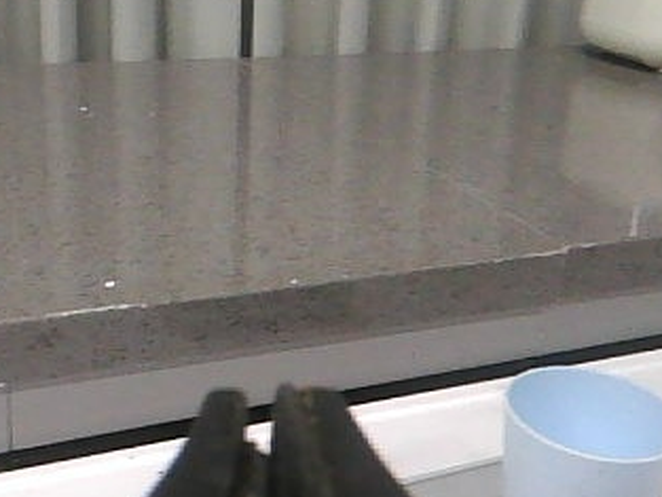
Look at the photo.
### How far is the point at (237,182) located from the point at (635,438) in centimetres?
The estimated distance from the point at (635,438) to the point at (237,182) is 41.1 cm.

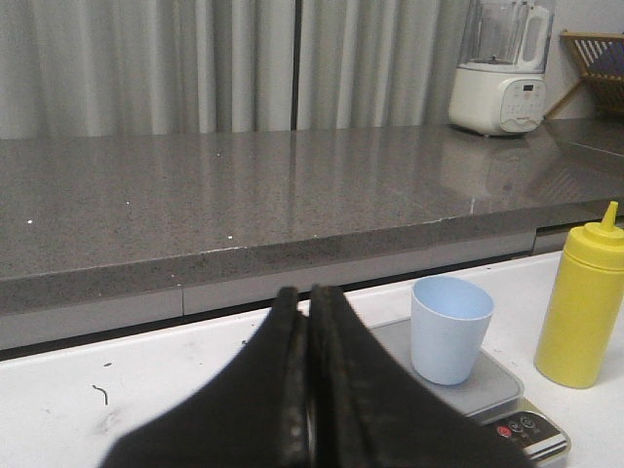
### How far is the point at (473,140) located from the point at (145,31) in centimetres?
The estimated distance from the point at (145,31) to the point at (473,140) is 82.5 cm.

